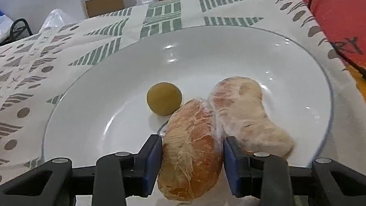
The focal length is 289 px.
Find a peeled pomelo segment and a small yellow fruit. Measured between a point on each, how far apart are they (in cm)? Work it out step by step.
Peeled pomelo segment: pixel (191, 150), depth: about 12.8 cm
Small yellow fruit: pixel (162, 98), depth: about 22.8 cm
Offset in the image plane: about 2.8 cm
Depth offset = 22.8 - 12.8 = 10.0 cm
Distance = sqrt(offset in the image plane^2 + depth offset^2) = sqrt(2.8^2 + 10.0^2) = 10.4 cm
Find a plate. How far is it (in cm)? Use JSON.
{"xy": [286, 57], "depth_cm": 22.1}
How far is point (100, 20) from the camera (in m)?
0.483
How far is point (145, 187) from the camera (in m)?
0.092
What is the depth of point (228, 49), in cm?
26.1
